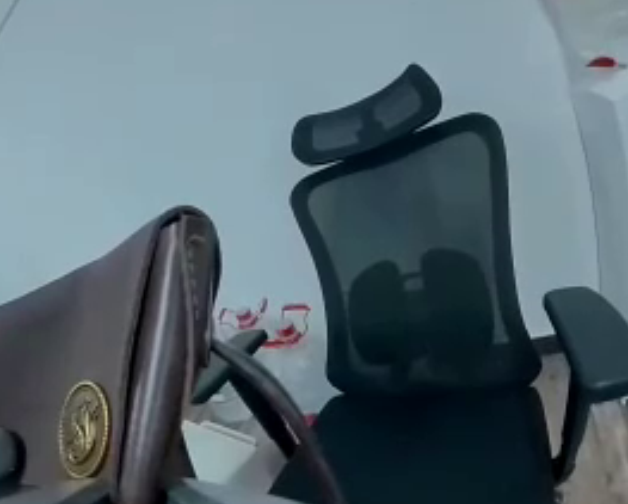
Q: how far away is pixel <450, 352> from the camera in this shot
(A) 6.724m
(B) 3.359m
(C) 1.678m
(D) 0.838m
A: (D)
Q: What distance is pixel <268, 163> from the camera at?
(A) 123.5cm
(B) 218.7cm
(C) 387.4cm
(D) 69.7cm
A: (A)
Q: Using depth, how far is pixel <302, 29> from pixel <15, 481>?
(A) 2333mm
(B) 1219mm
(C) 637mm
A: (B)
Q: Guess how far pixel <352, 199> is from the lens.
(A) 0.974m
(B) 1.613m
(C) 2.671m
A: (A)
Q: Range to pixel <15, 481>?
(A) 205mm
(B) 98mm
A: (B)
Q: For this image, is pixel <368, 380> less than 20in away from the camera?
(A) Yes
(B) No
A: (B)
